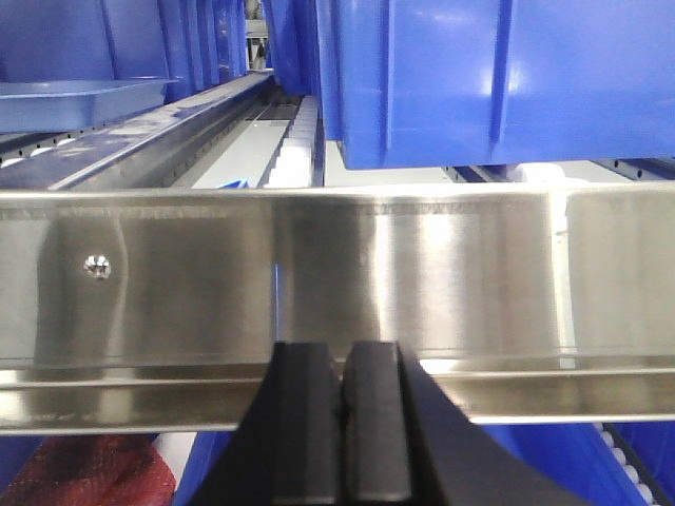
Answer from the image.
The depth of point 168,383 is 20.5 centimeters.
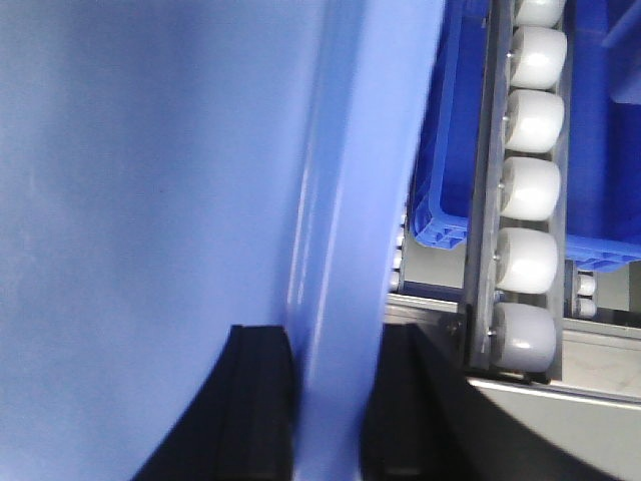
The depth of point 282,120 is 22.0 centimeters.
